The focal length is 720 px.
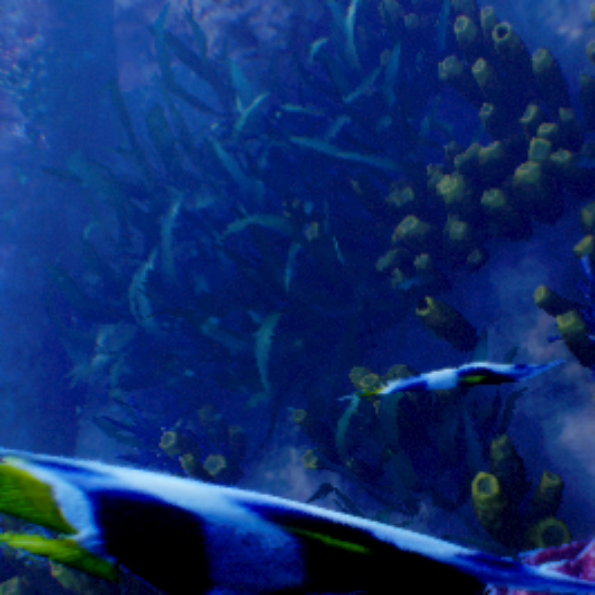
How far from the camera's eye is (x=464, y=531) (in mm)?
3644

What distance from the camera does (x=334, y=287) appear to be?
508 centimetres

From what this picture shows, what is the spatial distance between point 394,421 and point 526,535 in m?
1.07

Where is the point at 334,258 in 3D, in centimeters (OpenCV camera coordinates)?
(27, -23, 474)

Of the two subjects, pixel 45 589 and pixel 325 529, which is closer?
pixel 325 529

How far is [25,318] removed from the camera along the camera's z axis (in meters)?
6.44

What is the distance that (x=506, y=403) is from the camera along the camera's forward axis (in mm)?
3675

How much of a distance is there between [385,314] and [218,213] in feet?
7.39

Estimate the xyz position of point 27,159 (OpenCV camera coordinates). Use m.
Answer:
(-2.17, -1.07, 6.81)

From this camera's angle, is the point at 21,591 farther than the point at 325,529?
Yes

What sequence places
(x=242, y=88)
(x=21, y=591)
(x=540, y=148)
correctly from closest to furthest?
(x=21, y=591), (x=540, y=148), (x=242, y=88)

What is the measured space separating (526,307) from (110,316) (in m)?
3.24

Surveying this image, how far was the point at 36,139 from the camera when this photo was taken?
690 cm

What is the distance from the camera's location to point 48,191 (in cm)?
682

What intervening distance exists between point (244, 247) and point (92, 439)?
2242mm

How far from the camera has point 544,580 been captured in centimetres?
44

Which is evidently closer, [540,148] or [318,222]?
[540,148]

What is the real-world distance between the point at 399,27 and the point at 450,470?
330 cm

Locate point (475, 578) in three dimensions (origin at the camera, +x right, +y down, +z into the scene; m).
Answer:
(0.15, 0.23, 0.55)

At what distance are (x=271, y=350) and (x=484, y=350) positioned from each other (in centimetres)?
144

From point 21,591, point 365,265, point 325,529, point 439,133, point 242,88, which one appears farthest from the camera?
point 242,88

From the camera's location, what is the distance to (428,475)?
402 cm

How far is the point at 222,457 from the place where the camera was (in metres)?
4.76
